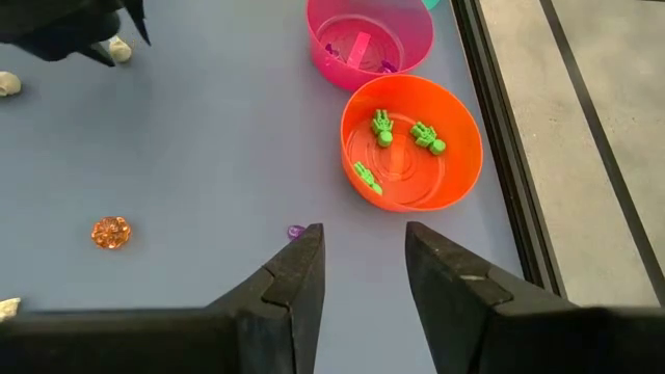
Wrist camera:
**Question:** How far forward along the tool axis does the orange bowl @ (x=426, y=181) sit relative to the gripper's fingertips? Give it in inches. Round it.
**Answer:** approx. 7 inches

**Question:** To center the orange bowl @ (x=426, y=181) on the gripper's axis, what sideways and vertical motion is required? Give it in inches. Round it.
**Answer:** 3 inches right and 2 inches down

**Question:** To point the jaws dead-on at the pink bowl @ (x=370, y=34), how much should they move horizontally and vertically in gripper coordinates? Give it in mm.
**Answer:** 30 millimeters right and 79 millimeters up

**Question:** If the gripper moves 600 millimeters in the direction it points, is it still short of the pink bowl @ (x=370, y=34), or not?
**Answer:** no

